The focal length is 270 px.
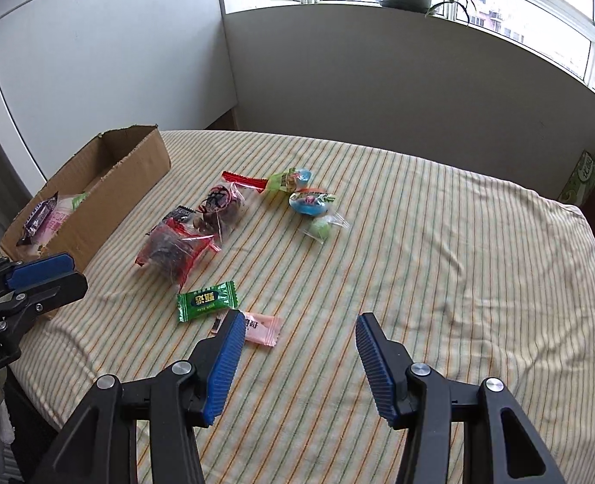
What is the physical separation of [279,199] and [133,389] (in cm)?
22.2

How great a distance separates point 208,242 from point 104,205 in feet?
0.488

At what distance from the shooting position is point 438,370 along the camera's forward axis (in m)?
0.145

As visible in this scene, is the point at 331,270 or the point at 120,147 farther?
the point at 120,147

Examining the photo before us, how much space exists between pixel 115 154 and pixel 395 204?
42.5cm

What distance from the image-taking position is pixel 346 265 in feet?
0.689

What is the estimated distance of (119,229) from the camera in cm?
25.9

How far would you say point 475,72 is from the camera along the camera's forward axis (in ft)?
1.442

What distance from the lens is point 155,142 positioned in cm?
27.6

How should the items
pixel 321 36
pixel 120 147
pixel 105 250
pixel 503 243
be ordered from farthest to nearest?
pixel 321 36, pixel 120 147, pixel 105 250, pixel 503 243

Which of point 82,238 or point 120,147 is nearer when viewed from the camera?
point 82,238

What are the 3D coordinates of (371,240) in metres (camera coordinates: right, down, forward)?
(0.064, -0.002, 0.223)

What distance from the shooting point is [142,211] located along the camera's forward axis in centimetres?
27.3

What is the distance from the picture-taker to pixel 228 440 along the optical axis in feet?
0.423

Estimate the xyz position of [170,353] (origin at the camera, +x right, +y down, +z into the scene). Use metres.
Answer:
(-0.094, 0.082, 0.168)

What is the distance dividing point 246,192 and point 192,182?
0.321 feet

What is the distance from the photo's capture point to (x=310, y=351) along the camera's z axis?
0.166m

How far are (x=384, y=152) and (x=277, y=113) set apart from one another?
0.566 m

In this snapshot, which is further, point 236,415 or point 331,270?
point 331,270

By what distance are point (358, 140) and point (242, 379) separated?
0.731m

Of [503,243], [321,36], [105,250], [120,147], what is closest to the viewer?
[503,243]

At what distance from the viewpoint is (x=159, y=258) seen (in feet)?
0.620

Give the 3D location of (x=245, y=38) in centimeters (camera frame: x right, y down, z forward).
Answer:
(-14.7, -58.5, 58.8)
